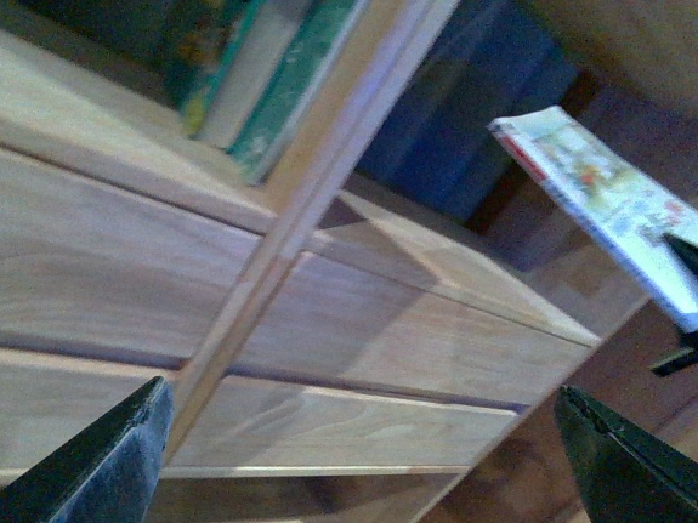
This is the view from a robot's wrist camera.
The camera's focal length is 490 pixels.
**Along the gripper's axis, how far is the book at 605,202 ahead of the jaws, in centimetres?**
27.0 centimeters

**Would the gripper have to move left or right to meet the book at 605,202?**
right

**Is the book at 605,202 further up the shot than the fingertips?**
yes

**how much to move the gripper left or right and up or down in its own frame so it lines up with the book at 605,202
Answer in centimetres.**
20.6 centimeters right, 4.8 centimeters down

